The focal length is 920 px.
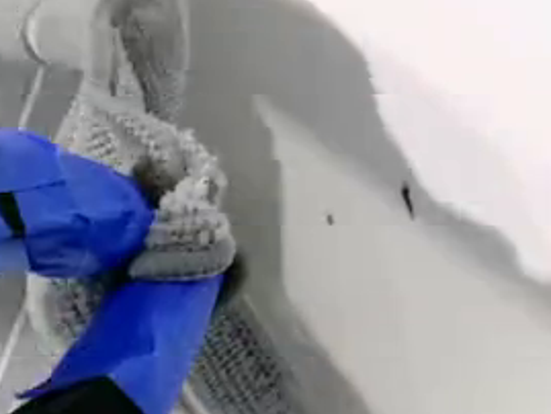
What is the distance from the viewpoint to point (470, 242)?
233 mm

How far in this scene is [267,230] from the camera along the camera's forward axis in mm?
261

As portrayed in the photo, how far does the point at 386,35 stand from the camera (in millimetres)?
231

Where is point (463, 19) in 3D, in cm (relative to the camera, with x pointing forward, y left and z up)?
(22.0, -4.5, 4.5)

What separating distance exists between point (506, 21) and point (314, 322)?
9.8cm

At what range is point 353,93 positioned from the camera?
0.787 feet

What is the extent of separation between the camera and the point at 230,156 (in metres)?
0.26

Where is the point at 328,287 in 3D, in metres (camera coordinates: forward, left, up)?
(0.255, -0.015, -0.022)

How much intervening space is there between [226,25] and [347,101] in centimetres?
4.1

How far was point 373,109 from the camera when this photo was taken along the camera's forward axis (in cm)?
23.8

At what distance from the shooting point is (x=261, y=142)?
25.7 centimetres

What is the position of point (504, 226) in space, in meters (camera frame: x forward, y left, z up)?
(0.228, -0.056, -0.005)

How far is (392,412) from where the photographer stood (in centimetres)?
25.3

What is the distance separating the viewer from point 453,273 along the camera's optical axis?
0.24 m

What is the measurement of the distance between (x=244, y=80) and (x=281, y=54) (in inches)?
0.56

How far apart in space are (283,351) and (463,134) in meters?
0.08
